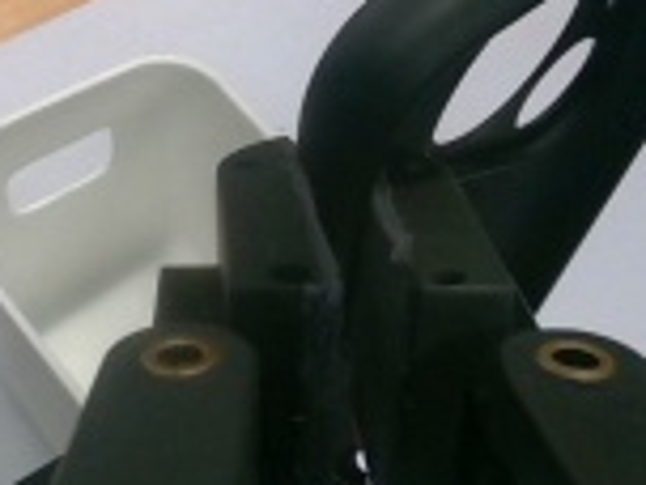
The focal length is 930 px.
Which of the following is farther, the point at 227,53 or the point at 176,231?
the point at 227,53

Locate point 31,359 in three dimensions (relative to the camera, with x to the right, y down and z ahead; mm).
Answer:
(-79, 32, 244)

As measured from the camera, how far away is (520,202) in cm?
16.4

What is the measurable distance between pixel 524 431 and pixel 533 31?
423 mm

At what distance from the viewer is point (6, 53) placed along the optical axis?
41.0 centimetres

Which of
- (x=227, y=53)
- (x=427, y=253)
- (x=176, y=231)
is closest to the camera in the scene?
(x=427, y=253)

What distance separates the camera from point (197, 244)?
35.7 cm

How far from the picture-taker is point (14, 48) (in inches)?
16.22

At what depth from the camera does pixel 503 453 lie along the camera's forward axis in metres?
0.078

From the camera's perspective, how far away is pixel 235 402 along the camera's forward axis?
0.074m

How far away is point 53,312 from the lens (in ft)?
1.094

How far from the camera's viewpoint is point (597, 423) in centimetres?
7.2

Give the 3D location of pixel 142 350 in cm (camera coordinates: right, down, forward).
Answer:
(-1.6, 1.0, 8.0)

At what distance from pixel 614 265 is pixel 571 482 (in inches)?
13.73

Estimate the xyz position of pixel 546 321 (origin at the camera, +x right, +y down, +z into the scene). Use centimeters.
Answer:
(8.9, 3.2, 37.5)

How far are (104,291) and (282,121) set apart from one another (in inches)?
4.65

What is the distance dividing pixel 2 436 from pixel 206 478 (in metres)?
0.270

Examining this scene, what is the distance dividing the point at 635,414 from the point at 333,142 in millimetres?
47

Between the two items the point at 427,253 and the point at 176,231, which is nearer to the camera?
the point at 427,253

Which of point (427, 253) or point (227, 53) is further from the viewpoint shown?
point (227, 53)

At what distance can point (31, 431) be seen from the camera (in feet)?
1.023

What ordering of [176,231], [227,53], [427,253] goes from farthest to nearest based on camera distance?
[227,53]
[176,231]
[427,253]
